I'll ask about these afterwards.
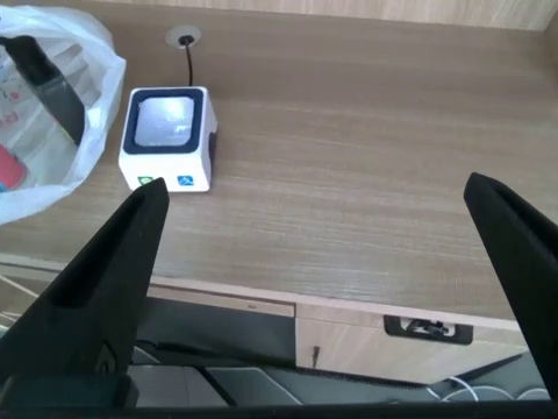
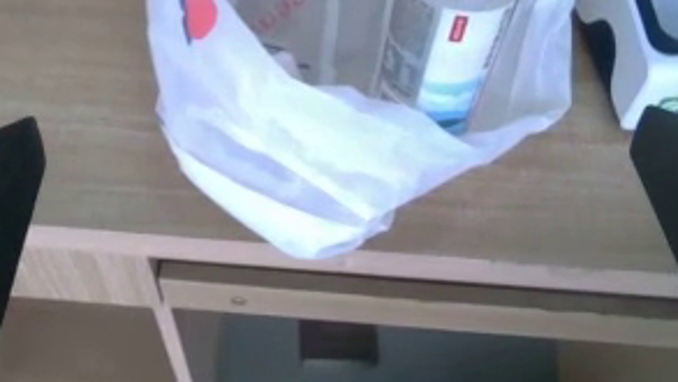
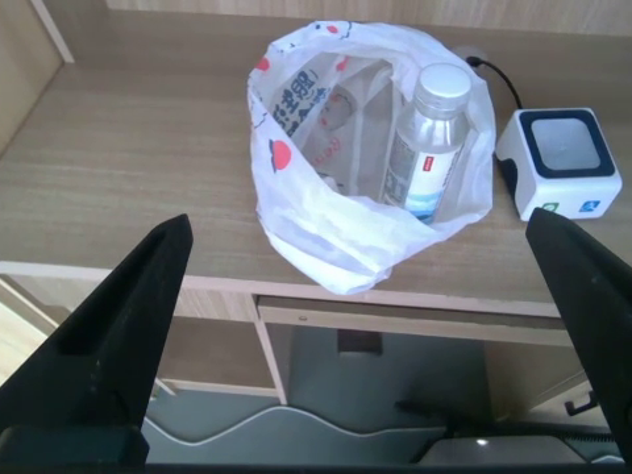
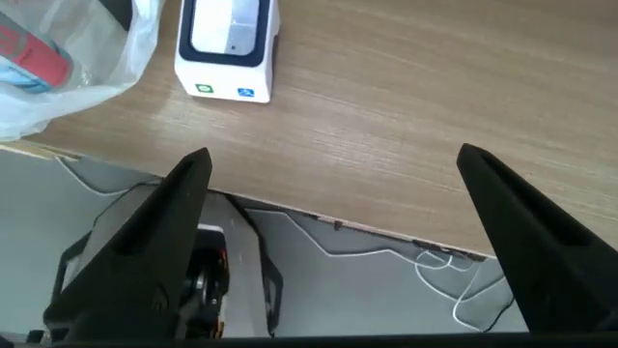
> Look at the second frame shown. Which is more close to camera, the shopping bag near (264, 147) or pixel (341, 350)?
shopping bag near (264, 147)
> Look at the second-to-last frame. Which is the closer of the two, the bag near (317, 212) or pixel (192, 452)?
bag near (317, 212)
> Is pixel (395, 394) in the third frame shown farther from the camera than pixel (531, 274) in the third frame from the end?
Yes.
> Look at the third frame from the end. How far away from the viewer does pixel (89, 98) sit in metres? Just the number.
0.473
